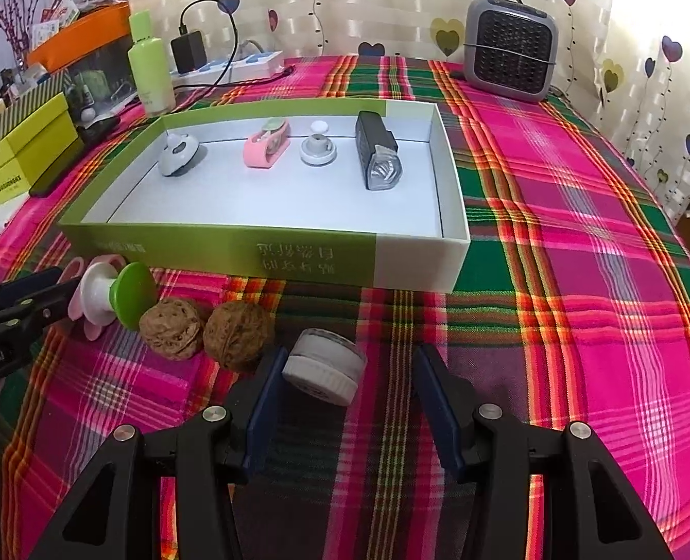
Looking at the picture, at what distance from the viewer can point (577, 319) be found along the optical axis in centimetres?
12.8

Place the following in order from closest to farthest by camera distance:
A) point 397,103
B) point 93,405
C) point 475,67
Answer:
point 93,405, point 397,103, point 475,67

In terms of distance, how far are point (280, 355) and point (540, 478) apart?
0.11 metres

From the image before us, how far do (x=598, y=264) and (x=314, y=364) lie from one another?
17.4cm

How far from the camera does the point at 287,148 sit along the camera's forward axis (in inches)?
8.90

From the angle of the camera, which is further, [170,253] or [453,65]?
[453,65]

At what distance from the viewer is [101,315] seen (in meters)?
0.12

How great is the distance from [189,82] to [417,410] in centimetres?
50.6

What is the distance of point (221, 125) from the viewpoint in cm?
23.1

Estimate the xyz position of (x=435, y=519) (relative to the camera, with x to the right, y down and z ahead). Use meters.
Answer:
(0.032, 0.085, 0.085)

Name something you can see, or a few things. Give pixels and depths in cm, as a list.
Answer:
- small white jar (322, 367): 10.2 cm
- grey heater (510, 48): 26.0 cm
- green box (268, 257): 13.6 cm
- black flashlight (376, 159): 17.0 cm
- plaid cloth (582, 262): 15.0 cm
- green-and-white spool (119, 295): 11.6 cm

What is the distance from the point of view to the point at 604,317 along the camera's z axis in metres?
0.13

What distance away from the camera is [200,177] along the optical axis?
0.21m

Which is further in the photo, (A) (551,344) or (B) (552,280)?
(B) (552,280)

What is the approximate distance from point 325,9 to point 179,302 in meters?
0.53

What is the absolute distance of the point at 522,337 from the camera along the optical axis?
12.6cm

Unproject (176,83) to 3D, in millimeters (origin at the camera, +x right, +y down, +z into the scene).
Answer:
(-263, -303, 372)

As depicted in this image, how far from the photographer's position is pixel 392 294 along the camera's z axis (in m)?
0.14
